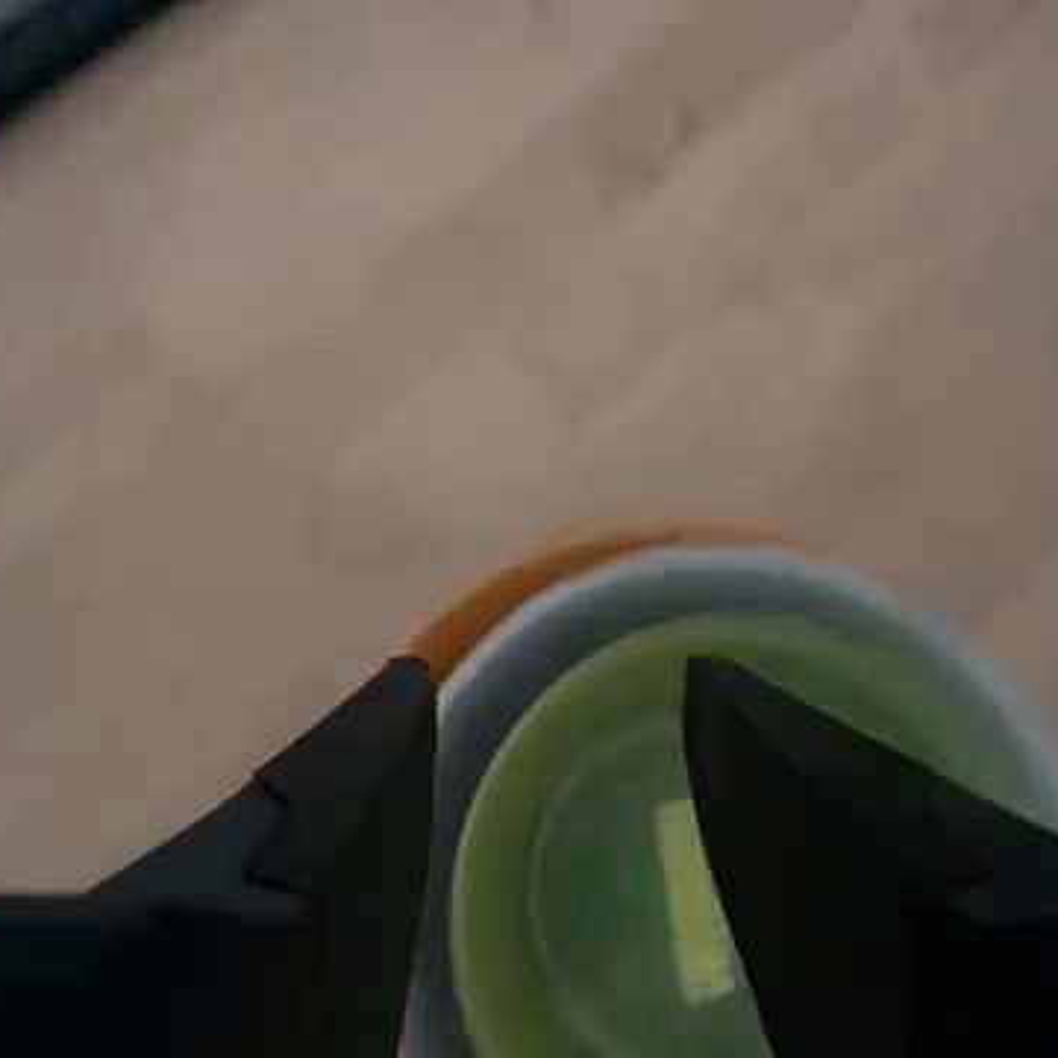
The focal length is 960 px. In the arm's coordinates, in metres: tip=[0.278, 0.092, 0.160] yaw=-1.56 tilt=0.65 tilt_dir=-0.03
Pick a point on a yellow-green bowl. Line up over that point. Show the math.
Yellow-green bowl: at (609, 853)
Spot straight below the gripper: (517, 767)
Gap right in the picture: about 0.023 m
Gap up in the picture: about -0.018 m
Picture right, in the arm's axes = (cos(yaw), sin(yaw)) = (cos(-1.56), sin(-1.56)) = (0.011, -1.000)
Picture up, in the arm's axes = (-sin(yaw), cos(yaw)) = (1.000, 0.011)
Move = gap right * picture right + gap up * picture up = 0.023 * (0.011, -1.000) + (-0.018) * (1.000, 0.011) = (-0.018, -0.023) m
Target = tip + move = (0.278, 0.092) + (-0.018, -0.023) = (0.260, 0.069) m
Distance to move = sqrt((-0.018)^2 + (-0.023)^2) = 0.029 m
Lined up to begin with (within 0.02 m)? 0.029 >= 0.02, so no
